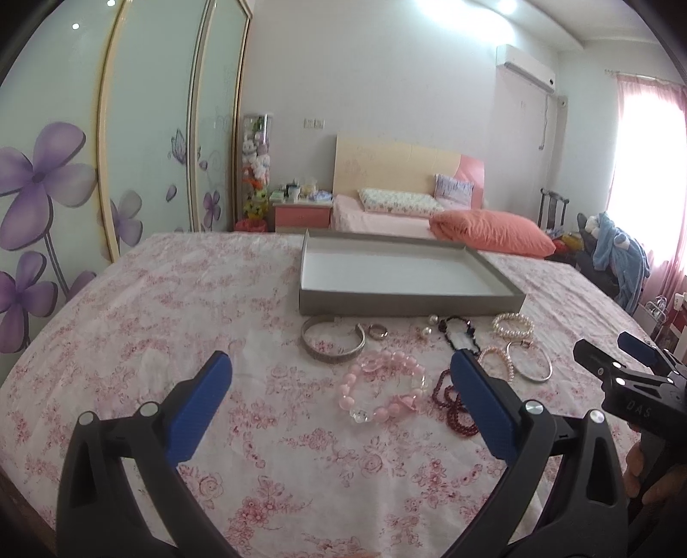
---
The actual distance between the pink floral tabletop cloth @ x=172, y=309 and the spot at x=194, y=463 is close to 0.202 metres.
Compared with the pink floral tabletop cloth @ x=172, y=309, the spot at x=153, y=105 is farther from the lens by 0.468 metres.
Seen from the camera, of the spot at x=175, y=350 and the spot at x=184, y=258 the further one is the spot at x=184, y=258.
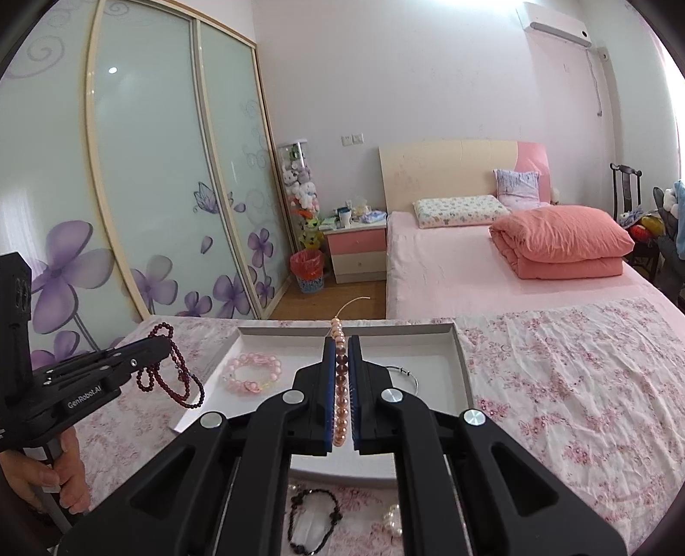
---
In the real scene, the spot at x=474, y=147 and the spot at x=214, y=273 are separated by 2.041 metres, point to point.
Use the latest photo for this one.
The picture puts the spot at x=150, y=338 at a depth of 0.159 metres.
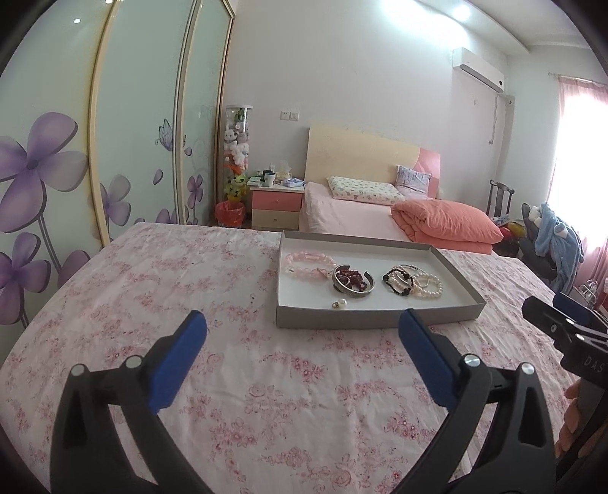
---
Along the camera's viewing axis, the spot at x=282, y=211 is 2.021 metres out.
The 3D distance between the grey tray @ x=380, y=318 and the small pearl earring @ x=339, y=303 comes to 0.063 metres.
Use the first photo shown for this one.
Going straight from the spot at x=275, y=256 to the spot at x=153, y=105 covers 1.070 metres.
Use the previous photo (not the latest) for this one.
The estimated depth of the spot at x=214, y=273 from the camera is 1.361 metres.
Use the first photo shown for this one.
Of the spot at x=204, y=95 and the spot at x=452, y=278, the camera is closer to the spot at x=452, y=278.
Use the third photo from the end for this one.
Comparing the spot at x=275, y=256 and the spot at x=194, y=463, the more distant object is the spot at x=275, y=256.
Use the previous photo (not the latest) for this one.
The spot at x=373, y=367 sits 0.097 metres from the camera.
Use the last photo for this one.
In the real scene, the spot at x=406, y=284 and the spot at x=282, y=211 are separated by 1.734 metres, point to point.
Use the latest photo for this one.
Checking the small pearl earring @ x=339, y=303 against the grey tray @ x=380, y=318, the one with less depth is the grey tray.
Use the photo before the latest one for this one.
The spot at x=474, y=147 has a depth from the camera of 1.719 metres.
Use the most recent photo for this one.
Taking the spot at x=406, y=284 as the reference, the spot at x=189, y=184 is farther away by 1.158 metres.
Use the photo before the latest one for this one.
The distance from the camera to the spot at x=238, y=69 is 1.442 metres.
